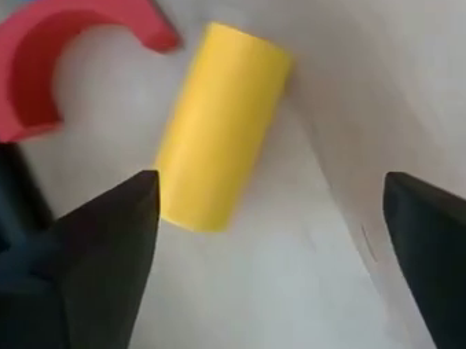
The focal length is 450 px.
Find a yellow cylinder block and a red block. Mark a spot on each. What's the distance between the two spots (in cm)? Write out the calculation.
Yellow cylinder block: pixel (234, 85), depth ≈ 13.2 cm
Red block: pixel (2, 69), depth ≈ 13.2 cm
Offset across the image ≈ 7.0 cm
Depth offset = 13.2 - 13.2 = 0.0 cm
Straight-line distance = sqrt(offset across the image^2 + depth offset^2) = sqrt(7.0^2 + 0.0^2) = 7.0 cm
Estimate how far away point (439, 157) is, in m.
0.158
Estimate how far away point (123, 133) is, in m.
0.161
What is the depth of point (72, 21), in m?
0.142
